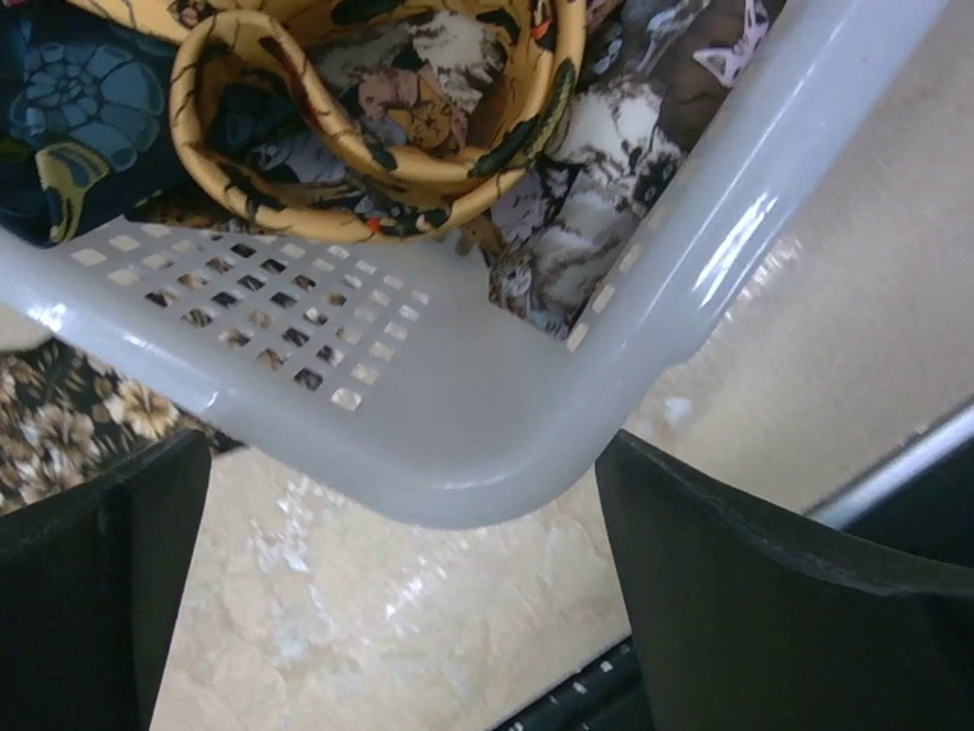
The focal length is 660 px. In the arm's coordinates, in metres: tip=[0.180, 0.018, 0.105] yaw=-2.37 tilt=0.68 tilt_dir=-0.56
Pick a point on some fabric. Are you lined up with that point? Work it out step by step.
Fabric: pixel (43, 418)
Spot straight below the gripper: (400, 443)
Error right in the image ≈ -0.169 m
Error up in the image ≈ -0.031 m (as if seen from straight overhead; perspective puts the point's pixel above the landing spot)
Image right, in the arm's axes = (cos(yaw), sin(yaw)) = (cos(-2.37), sin(-2.37)) = (-0.717, -0.697)
Image up, in the arm's axes = (-sin(yaw), cos(yaw)) = (0.697, -0.717)
Move = error right × image right + error up × image up = -0.169 × (-0.717, -0.697) + (-0.031) × (0.697, -0.717) = (0.100, 0.140) m
Goal = tip + move = (0.180, 0.018) + (0.100, 0.140) = (0.280, 0.158) m
Distance to move = √(0.100² + 0.140²) = 0.172 m
Lined up (within 0.02 m)? 0.172 ≥ 0.02, so no
